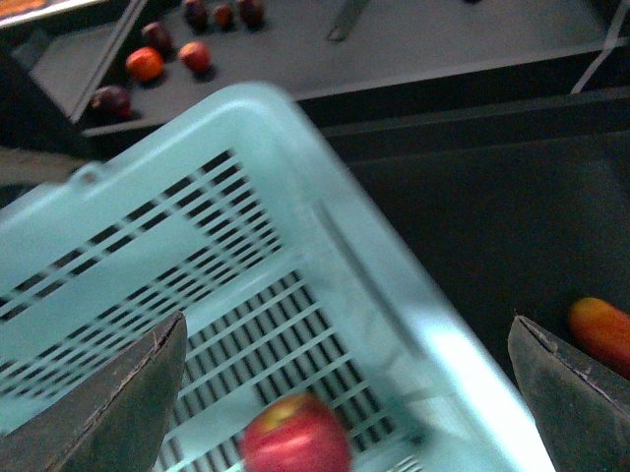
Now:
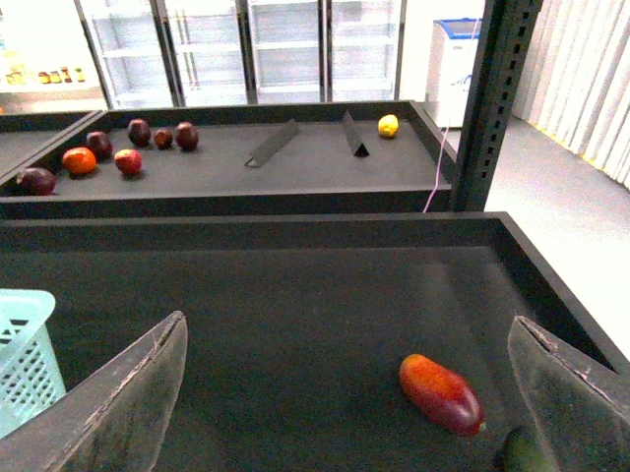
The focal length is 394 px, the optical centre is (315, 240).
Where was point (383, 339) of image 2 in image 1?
[538, 273]
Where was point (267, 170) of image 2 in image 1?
[355, 43]
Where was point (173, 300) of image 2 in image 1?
hidden
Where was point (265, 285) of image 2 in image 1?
[386, 208]
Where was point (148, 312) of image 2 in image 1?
hidden
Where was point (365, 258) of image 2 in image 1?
[501, 160]
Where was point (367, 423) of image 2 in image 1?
hidden
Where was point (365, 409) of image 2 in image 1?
hidden
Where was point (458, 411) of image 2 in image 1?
out of view
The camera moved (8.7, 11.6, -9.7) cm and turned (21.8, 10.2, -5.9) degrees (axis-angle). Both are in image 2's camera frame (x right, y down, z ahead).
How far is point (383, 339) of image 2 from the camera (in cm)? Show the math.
In image 1: (538, 273)
Lens distortion: small
Corrected for the turn = (538, 273) rotated by (-21.8, -10.2, 5.9) degrees = (460, 449)
Shift in y = 449 - 339 = 110 px
Pixels from centre = 449 - 240 = 209 px
Depth = (focal length * move down - pixels from centre * move ahead) / shift = (394 * 11.6 - 209 * (-9.7)) / 110 = (4570.4 - (-2027.3)) / 110 = 6597.7 / 110 = 60.0 cm
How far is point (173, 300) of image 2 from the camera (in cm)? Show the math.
In image 1: hidden, so can't triangulate
Estimated depth ~ 70.0 cm
